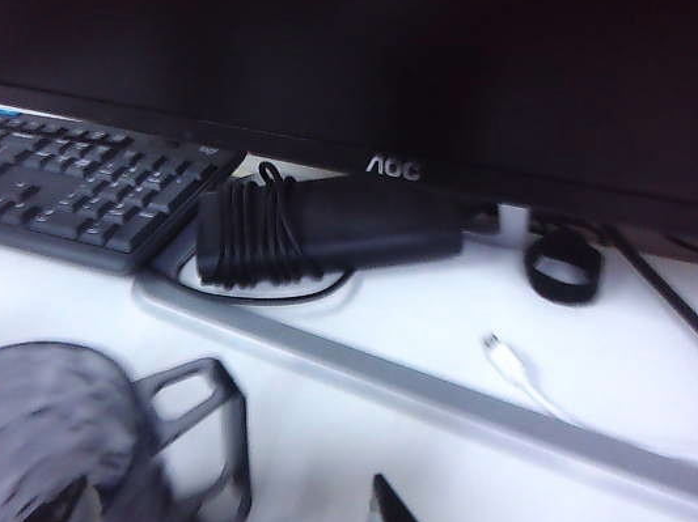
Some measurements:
closer to the fingers: the black cup at (0, 452) or the keyboard at (33, 183)
A. the keyboard B. the black cup

B

